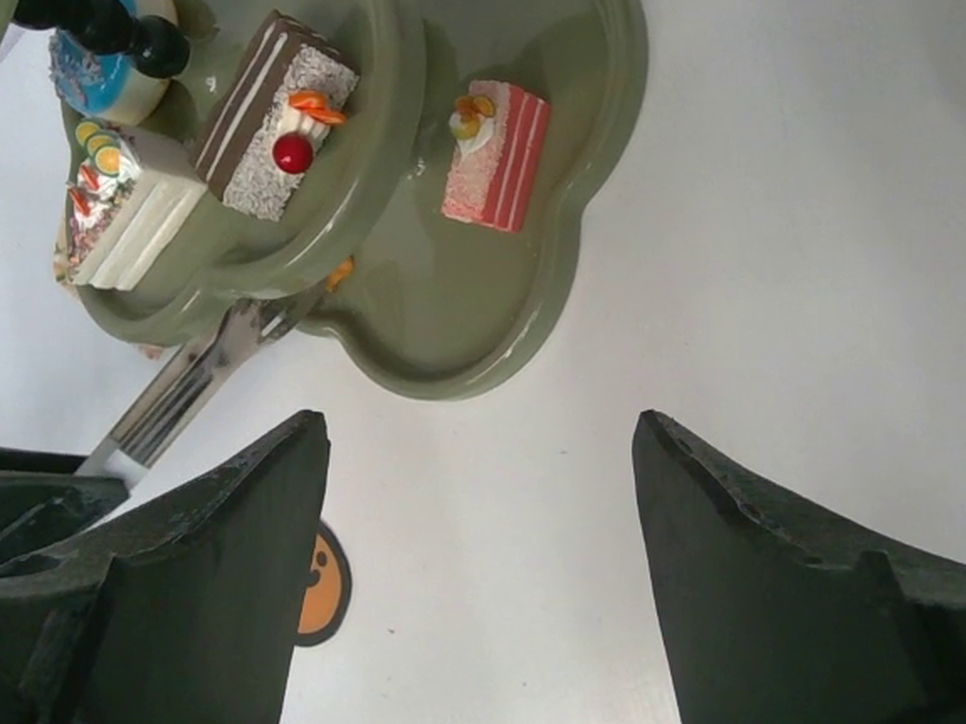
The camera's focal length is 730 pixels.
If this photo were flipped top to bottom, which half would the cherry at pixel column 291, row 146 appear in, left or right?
left
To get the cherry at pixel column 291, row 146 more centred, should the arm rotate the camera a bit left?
yes
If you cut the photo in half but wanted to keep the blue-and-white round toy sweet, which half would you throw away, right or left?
right
